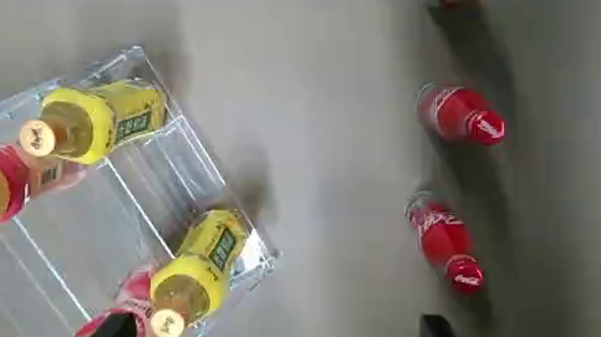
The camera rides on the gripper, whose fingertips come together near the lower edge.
Looking at this frame, how far are the fingertips from the cola in millimetres?
=> 326 millimeters
